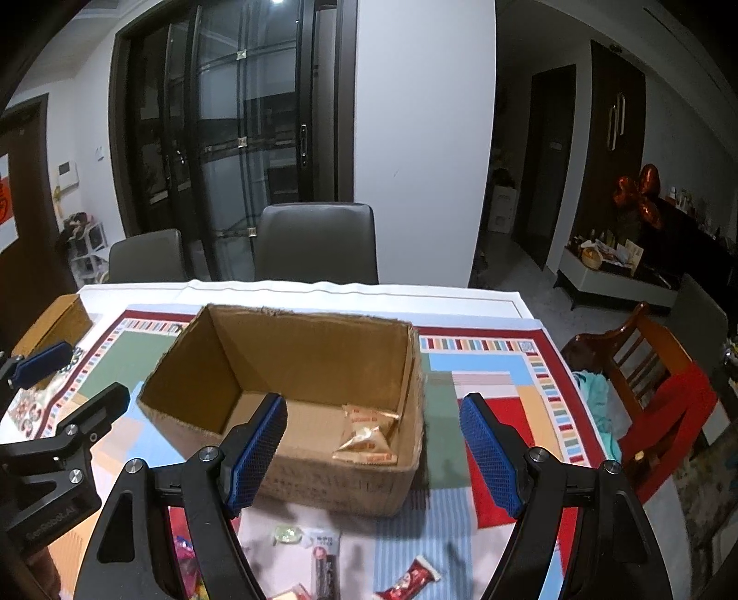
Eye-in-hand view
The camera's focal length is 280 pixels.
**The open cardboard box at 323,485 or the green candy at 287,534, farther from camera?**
green candy

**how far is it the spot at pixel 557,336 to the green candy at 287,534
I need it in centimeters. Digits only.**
195.2

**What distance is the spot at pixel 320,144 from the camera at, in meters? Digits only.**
1.148

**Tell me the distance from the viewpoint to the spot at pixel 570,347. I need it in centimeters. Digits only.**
56.5

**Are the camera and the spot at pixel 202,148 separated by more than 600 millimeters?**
yes

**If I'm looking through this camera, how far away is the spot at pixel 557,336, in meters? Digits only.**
1.638

